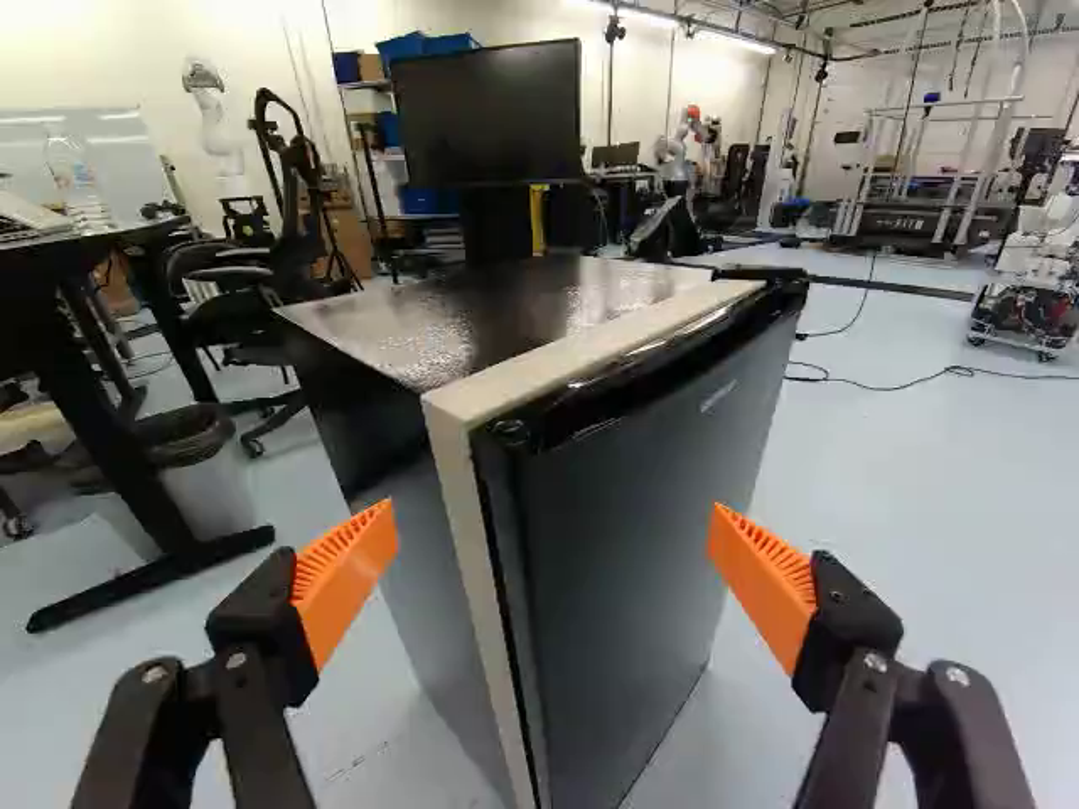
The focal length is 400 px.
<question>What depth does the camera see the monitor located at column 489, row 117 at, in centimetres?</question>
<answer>346.3 centimetres</answer>
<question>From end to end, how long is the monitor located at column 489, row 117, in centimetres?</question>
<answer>157.3 centimetres</answer>
